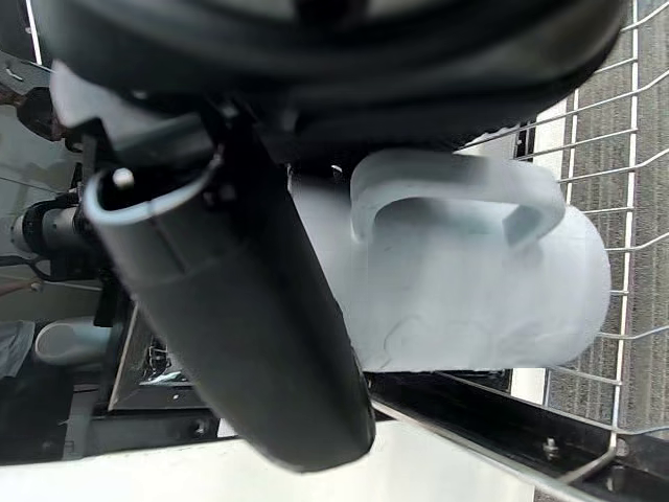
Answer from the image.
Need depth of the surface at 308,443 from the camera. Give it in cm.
approx. 7 centimetres
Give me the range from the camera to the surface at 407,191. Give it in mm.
approx. 66 millimetres
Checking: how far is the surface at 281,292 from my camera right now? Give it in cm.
approx. 6 centimetres
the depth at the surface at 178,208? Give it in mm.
approx. 51 millimetres
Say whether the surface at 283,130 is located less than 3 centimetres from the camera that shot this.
nope
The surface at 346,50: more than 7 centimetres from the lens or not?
nope
